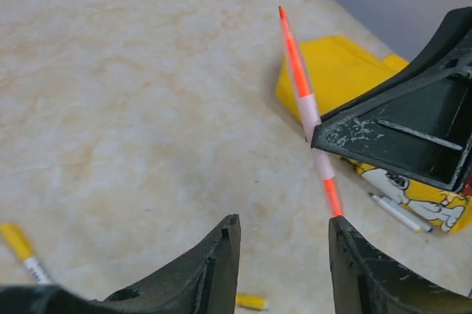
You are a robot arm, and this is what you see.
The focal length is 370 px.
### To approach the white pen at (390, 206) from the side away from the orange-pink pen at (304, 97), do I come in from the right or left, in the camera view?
Right.

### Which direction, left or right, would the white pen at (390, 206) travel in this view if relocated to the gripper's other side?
Left.

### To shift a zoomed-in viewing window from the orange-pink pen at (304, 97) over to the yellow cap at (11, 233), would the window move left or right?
Left.

